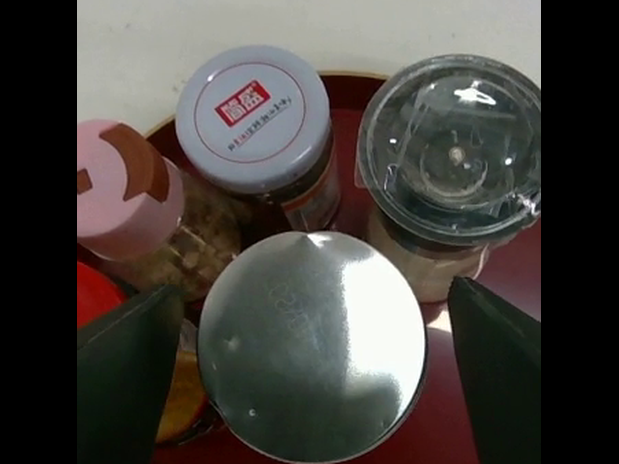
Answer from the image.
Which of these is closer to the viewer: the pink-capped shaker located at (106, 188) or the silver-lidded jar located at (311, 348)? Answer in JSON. {"value": "silver-lidded jar"}
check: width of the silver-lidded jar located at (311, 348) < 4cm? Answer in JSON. {"value": false}
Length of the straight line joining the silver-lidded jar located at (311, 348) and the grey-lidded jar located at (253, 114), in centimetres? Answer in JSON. {"value_cm": 11.2}
